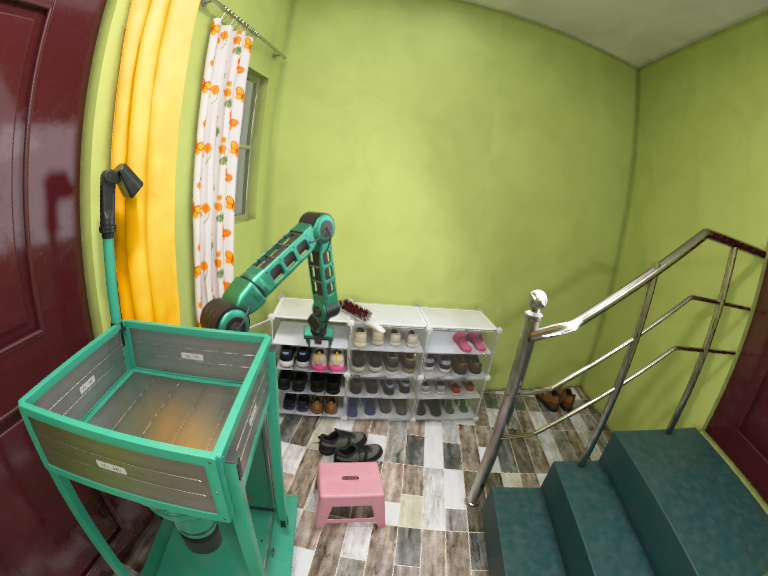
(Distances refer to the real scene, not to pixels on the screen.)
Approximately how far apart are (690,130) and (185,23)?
8.404ft

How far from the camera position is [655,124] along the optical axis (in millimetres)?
1777

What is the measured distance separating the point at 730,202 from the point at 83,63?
265.1cm

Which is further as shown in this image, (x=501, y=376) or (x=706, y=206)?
(x=501, y=376)

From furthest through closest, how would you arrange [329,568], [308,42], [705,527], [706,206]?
1. [308,42]
2. [706,206]
3. [329,568]
4. [705,527]

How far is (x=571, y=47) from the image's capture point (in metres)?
1.824

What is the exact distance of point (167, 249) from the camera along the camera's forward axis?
1.018 m

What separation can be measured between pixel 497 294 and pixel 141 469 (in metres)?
2.219

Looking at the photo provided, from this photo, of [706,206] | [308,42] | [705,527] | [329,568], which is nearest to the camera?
[705,527]

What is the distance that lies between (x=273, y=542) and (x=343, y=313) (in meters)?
1.258

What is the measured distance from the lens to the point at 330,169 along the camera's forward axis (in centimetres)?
196.2

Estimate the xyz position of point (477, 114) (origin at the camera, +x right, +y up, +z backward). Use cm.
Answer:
(57.2, 106.1, -193.8)

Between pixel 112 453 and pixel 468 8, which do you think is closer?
pixel 112 453

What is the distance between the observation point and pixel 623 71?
6.202 ft

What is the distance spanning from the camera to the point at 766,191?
0.881m

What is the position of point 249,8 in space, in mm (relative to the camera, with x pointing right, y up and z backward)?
(-638, 1325, -1227)

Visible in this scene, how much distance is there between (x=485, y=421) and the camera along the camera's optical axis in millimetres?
2178

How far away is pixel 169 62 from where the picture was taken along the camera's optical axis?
0.807m

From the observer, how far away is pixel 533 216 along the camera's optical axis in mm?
2169

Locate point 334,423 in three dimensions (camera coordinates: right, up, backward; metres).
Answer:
(-0.300, -0.822, -2.030)

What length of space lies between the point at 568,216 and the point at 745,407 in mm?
1670

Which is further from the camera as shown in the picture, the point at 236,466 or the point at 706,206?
the point at 706,206

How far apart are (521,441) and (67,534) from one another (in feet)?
7.688
